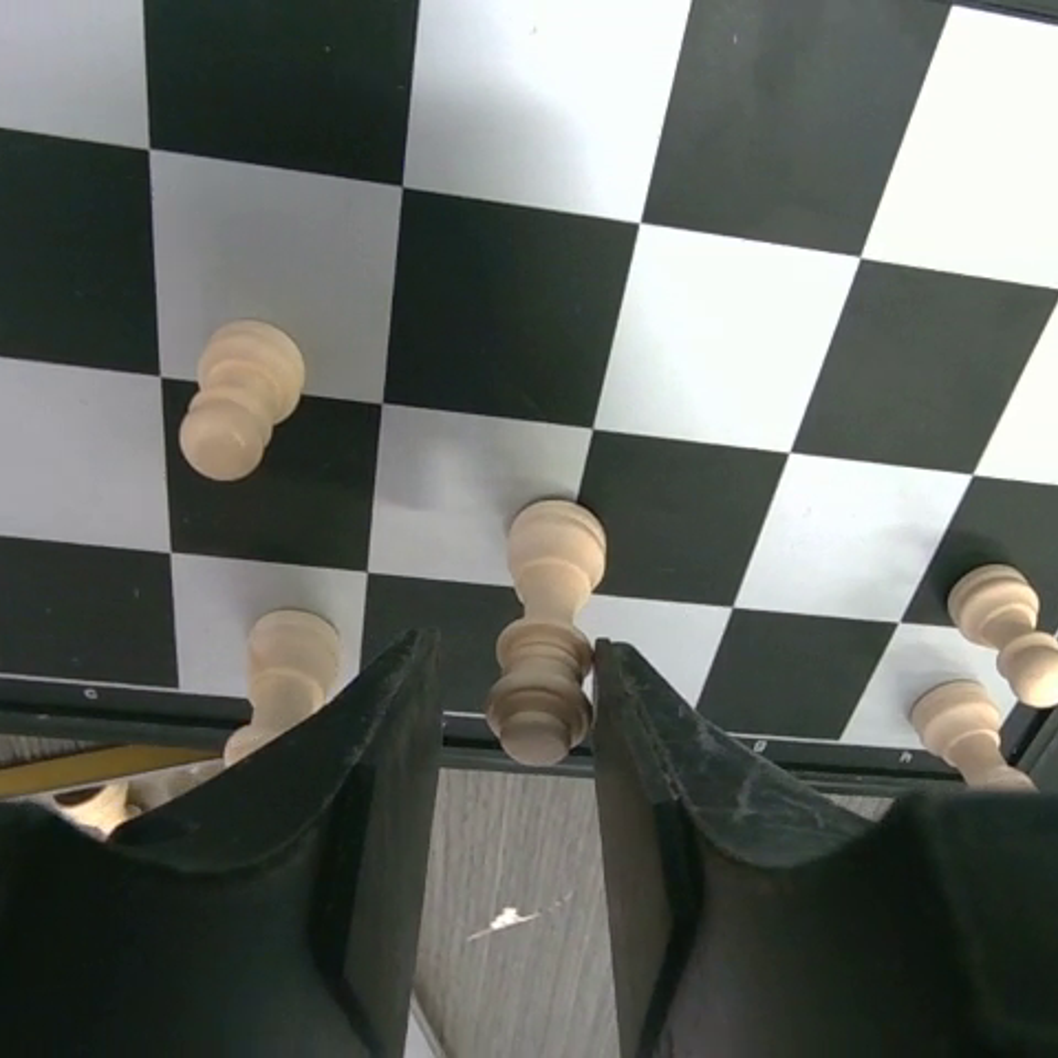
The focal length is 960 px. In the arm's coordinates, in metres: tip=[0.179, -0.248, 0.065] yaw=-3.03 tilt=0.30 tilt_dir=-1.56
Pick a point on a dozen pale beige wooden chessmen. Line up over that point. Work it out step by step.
Dozen pale beige wooden chessmen: pixel (538, 710)
Going straight down, the gripper lands at: (508, 648)
Error right in the image ≈ 0.004 m
Error up in the image ≈ 0.001 m
Image right, in the arm's axes = (cos(yaw), sin(yaw)) = (cos(-3.03), sin(-3.03)) = (-0.994, -0.111)
Image up, in the arm's axes = (-sin(yaw), cos(yaw)) = (0.111, -0.994)
Move = error right × image right + error up × image up = 0.004 × (-0.994, -0.111) + 0.001 × (0.111, -0.994) = (-0.004, -0.001) m
Target = tip + move = (0.179, -0.248) + (-0.004, -0.001) = (0.175, -0.249) m
Length of the move = √((-0.004)² + (-0.001)²) = 0.004 m
Lined up before the move (within 0.02 m)? 0.004 < 0.02, so yes
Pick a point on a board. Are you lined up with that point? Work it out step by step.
Board: pixel (823, 281)
Going straight down, the gripper lands at: (508, 648)
Error right in the image ≈ 0.050 m
Error up in the image ≈ 0.049 m
Image right, in the arm's axes = (cos(yaw), sin(yaw)) = (cos(-3.03), sin(-3.03)) = (-0.994, -0.111)
Image up, in the arm's axes = (-sin(yaw), cos(yaw)) = (0.111, -0.994)
Move = error right × image right + error up × image up = 0.050 × (-0.994, -0.111) + 0.049 × (0.111, -0.994) = (-0.044, -0.054) m
Target = tip + move = (0.179, -0.248) + (-0.044, -0.054) = (0.135, -0.302) m
Length of the move = √((-0.044)² + (-0.054)²) = 0.070 m
Lined up (within 0.02 m)? 0.070 ≥ 0.02, so no
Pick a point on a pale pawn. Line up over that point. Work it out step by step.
Pale pawn: pixel (992, 596)
Going straight down, the gripper lands at: (508, 648)
Error right in the image ≈ 0.092 m
Error up in the image ≈ -0.011 m, ignoring height (the point only appears above the landing spot because of the viewpoint)
Image right, in the arm's axes = (cos(yaw), sin(yaw)) = (cos(-3.03), sin(-3.03)) = (-0.994, -0.111)
Image up, in the arm's axes = (-sin(yaw), cos(yaw)) = (0.111, -0.994)
Move = error right × image right + error up × image up = 0.092 × (-0.994, -0.111) + (-0.011) × (0.111, -0.994) = (-0.093, 0.001) m
Target = tip + move = (0.179, -0.248) + (-0.093, 0.001) = (0.086, -0.247) m
Length of the move = √((-0.093)² + 0.001²) = 0.093 m
Lined up before the move (within 0.02 m)? 0.093 ≥ 0.02, so no
